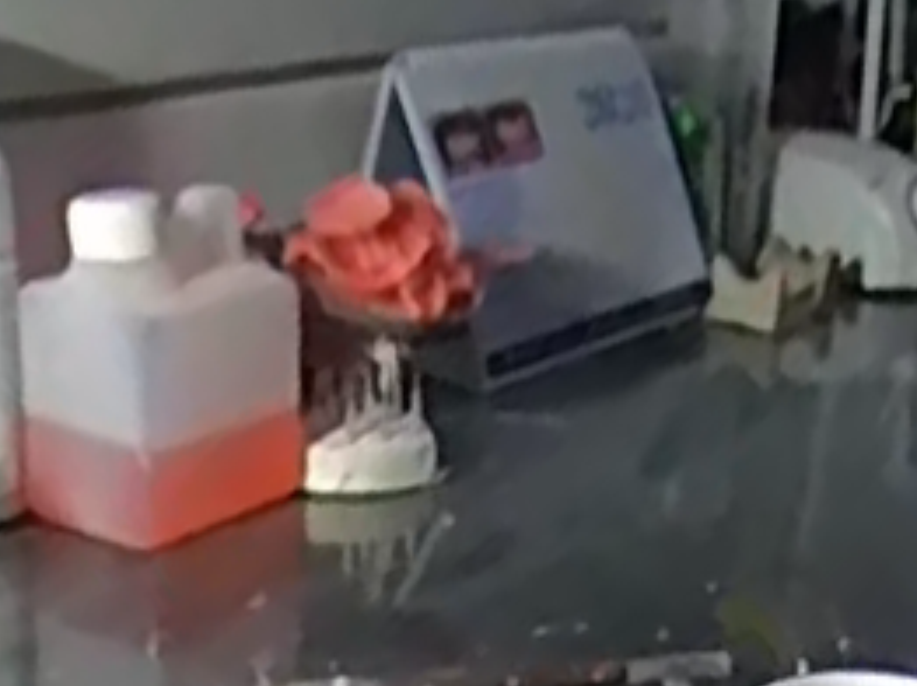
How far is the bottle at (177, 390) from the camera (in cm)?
78.0
